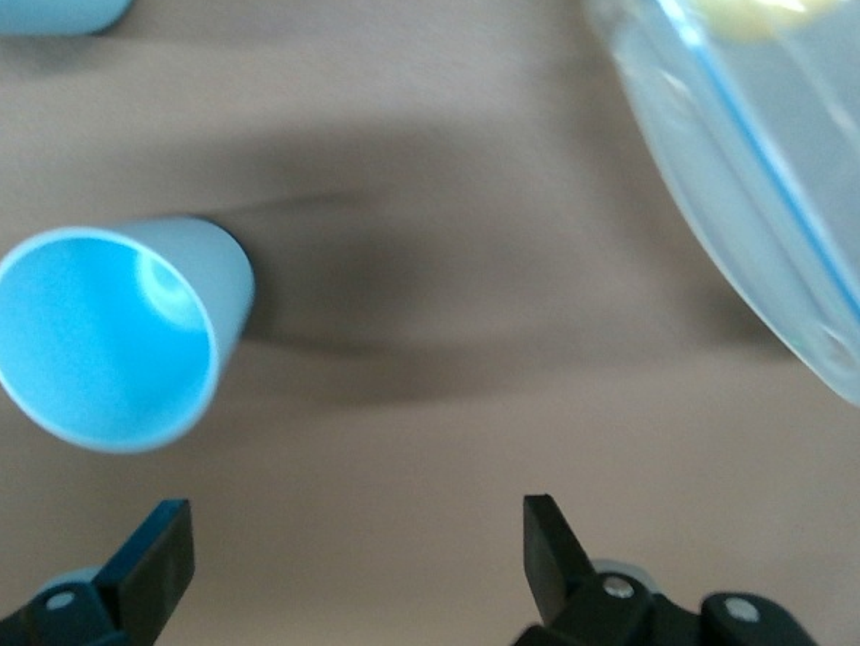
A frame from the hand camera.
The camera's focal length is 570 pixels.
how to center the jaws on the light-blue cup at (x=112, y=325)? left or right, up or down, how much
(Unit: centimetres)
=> left: 11.1 centimeters; up: 3.9 centimeters
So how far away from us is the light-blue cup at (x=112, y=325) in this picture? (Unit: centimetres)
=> 24.1 centimeters
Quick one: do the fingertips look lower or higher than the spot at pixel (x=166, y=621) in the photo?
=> higher
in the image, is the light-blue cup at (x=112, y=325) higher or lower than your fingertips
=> higher
